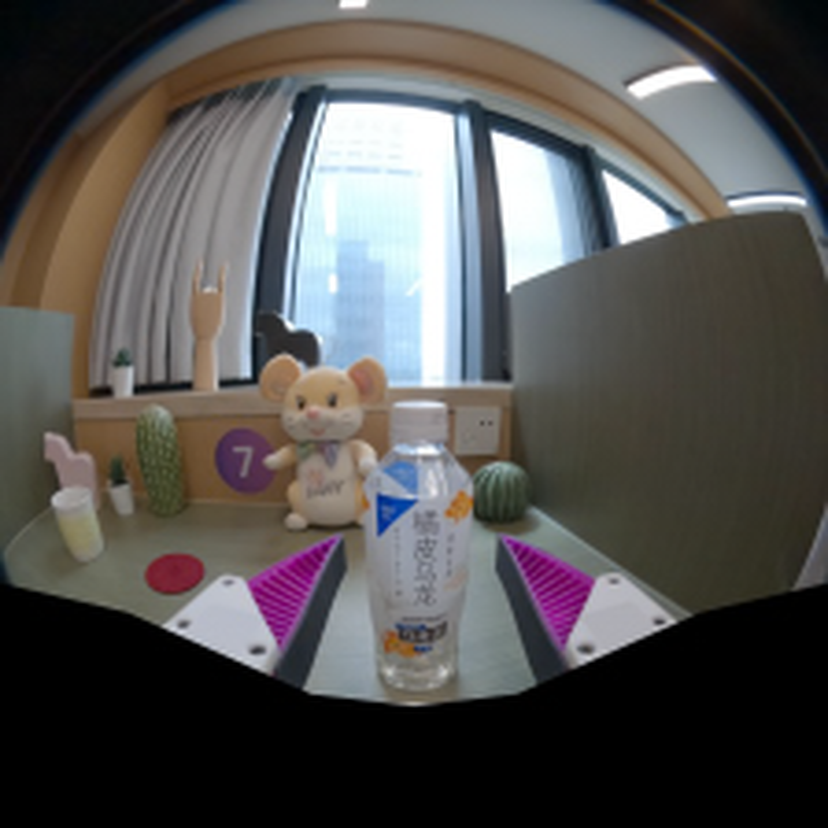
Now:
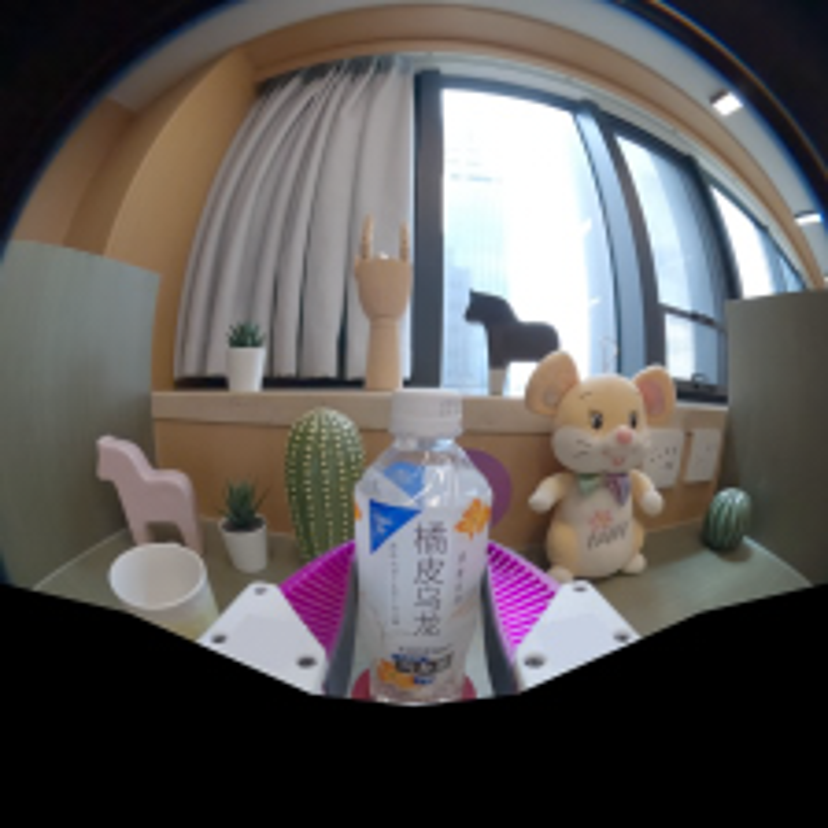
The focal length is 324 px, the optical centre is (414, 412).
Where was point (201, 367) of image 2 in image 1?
[103, 378]
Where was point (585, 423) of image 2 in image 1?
[294, 405]
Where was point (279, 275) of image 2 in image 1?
[154, 302]
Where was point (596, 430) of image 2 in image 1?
[300, 410]
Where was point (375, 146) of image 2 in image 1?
[236, 178]
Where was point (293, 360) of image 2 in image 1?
[162, 369]
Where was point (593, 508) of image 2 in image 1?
[309, 468]
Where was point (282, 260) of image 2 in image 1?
[157, 289]
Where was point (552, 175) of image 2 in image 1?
[411, 180]
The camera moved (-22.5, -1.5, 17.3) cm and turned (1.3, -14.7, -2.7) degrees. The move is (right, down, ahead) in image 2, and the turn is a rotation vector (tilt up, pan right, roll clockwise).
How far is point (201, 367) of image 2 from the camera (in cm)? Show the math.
Match in image 1: (103, 378)
Lens distortion: too large to triangulate
Depth ≈ 61.1 cm
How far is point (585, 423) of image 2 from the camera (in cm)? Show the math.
Match in image 1: (294, 405)
Lens distortion: too large to triangulate
Depth ≈ 29.2 cm
